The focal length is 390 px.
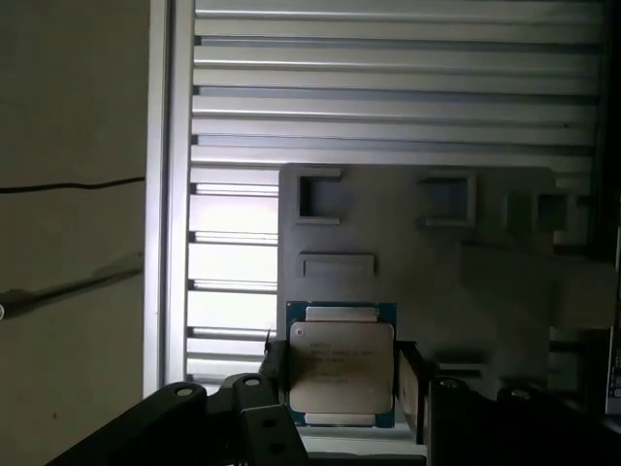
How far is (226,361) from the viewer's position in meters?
0.319

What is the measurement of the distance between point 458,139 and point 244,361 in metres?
0.251

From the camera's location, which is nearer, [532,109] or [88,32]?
[532,109]

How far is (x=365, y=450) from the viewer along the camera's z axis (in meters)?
0.320

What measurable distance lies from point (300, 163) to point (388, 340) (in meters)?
0.186

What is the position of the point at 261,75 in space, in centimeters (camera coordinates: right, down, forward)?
(-4.0, -13.1, 30.7)

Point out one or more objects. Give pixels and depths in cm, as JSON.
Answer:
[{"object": "cpu", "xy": [343, 364], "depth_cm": 15.6}]

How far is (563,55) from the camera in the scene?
0.979 feet

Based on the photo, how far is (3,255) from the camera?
117.3 cm

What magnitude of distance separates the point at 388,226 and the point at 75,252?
1.170 m

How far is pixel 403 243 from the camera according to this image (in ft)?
0.994

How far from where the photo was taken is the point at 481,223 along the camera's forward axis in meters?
0.300

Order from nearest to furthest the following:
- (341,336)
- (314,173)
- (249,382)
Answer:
(249,382) → (341,336) → (314,173)

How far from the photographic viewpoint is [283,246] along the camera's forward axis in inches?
12.00

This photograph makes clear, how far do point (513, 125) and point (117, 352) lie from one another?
1.239 metres

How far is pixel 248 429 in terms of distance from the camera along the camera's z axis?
88 mm

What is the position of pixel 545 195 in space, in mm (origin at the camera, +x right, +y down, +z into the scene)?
(164, -29, 266)
